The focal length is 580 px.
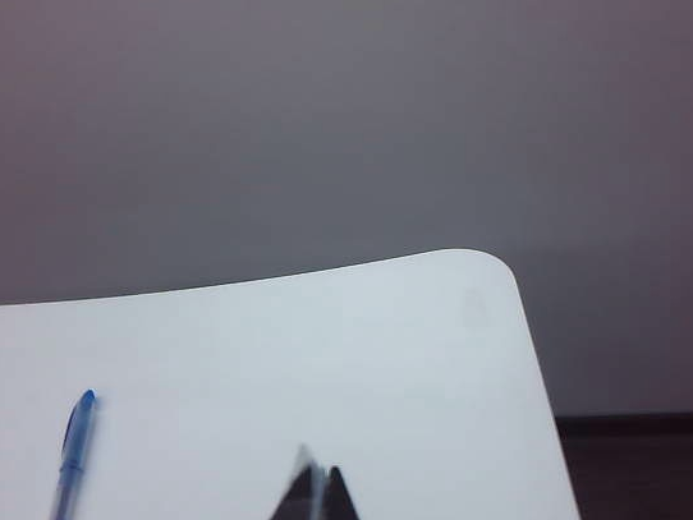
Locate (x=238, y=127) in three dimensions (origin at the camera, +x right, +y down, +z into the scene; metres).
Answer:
(-0.144, -0.178, 0.782)

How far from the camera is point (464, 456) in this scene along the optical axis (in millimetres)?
331

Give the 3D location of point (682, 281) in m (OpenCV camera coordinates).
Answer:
(0.503, 0.033, 0.857)

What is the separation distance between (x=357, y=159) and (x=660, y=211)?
42.6cm

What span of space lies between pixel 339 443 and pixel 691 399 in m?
0.901

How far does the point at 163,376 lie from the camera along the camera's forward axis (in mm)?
423

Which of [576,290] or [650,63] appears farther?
[576,290]

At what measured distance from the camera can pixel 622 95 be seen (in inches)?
27.74

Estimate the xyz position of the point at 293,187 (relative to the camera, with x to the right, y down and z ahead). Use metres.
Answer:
(-0.075, -0.103, 0.826)

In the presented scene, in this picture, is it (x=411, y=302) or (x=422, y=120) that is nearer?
(x=411, y=302)

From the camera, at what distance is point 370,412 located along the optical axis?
36.8 centimetres

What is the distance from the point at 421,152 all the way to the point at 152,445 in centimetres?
52.8

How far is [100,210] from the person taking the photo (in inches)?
34.92

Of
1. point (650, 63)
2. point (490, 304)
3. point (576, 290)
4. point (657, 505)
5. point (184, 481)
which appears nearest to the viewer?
point (184, 481)

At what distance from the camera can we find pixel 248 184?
2.732ft

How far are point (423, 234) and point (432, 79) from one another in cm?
22.9

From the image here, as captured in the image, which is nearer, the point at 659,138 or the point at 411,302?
the point at 411,302

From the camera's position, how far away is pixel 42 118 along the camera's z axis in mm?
808

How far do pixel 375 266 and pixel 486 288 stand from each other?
0.315ft

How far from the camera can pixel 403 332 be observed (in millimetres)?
419

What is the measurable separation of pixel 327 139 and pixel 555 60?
30.1 cm

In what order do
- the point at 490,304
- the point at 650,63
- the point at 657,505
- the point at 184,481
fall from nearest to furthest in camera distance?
the point at 184,481 < the point at 490,304 < the point at 650,63 < the point at 657,505

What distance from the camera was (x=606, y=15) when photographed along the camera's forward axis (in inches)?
25.81
